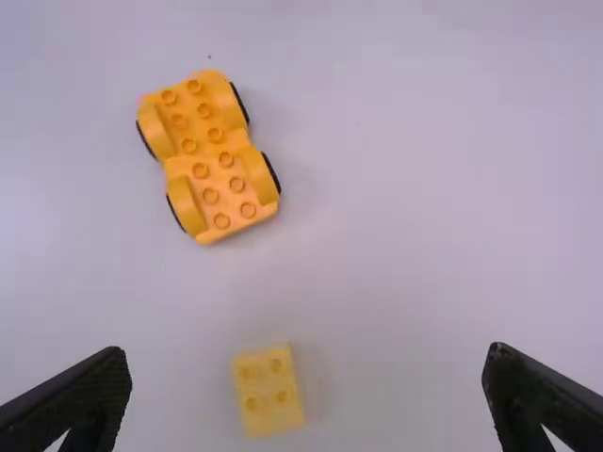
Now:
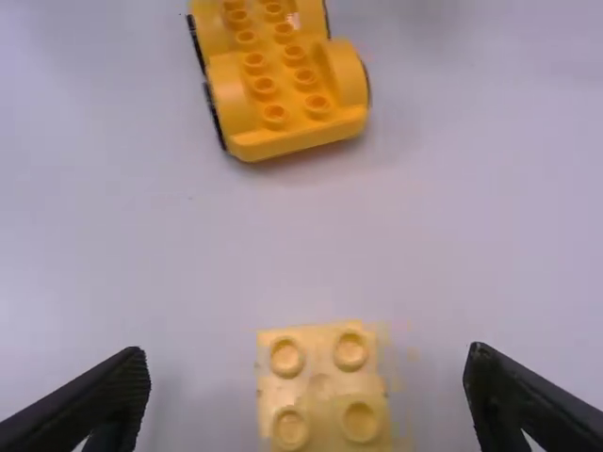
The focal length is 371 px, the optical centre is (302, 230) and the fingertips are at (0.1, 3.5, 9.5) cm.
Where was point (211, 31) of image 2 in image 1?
[157, 136]
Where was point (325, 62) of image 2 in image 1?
[246, 170]
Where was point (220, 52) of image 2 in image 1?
[169, 155]
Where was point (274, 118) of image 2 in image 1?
[220, 224]
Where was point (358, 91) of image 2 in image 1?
[272, 195]
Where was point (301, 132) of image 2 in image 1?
[239, 227]
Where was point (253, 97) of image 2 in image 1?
[203, 207]
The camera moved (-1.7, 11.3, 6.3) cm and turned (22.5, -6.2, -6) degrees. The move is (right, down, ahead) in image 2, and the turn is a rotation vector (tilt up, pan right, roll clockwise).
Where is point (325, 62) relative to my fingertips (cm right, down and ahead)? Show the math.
Match in image 1: (246, 170)
Lens distortion: small
Without the rotation = (246, 170) rotated by (-22.5, 6.2, 6) degrees = (285, 314)
Shift in y = 314 - 62 = 252 px
Pixels from centre = 314 - 230 = 84 px
Depth = (focal length * move down - pixels from centre * move ahead) / shift = (371 * 11.3 - 84 * 6.3) / 252 = (4192.3 - 529.2) / 252 = 3663.1 / 252 = 14.5 cm
Right of the camera = (x - centre x) * depth / focal length = (325 - 302) * 14.5 / 371 = 0.9 cm
Down from the camera = (y - centre y) * depth / focal length = (62 - 230) * 14.5 / 371 = -6.6 cm
Offset = (right, down, depth) - fingertips = (0.9, -6.6, 14.5) - (0.1, 3.5, 9.5) = (0.8, -10.1, 5.0) cm
Between the fingers? no
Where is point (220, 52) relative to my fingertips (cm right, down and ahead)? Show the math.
Match in image 1: (169, 155)
Lens distortion: small
Without the rotation = (169, 155) rotated by (-22.5, 6.2, 6) degrees = (215, 291)
Shift in y = 291 - 52 = 239 px
Pixels from centre = 291 - 230 = 61 px
Depth = (focal length * move down - pixels from centre * move ahead) / shift = (371 * 11.3 - 61 * 6.3) / 239 = (4192.3 - 384.3) / 239 = 3808 / 239 = 15.9 cm
Right of the camera = (x - centre x) * depth / focal length = (220 - 302) * 15.9 / 371 = -3.5 cm
Down from the camera = (y - centre y) * depth / focal length = (52 - 230) * 15.9 / 371 = -7.6 cm
Offset = (right, down, depth) - fingertips = (-3.5, -7.6, 15.9) - (0.1, 3.5, 9.5) = (-3.6, -11.1, 6.4) cm
Between the fingers? no
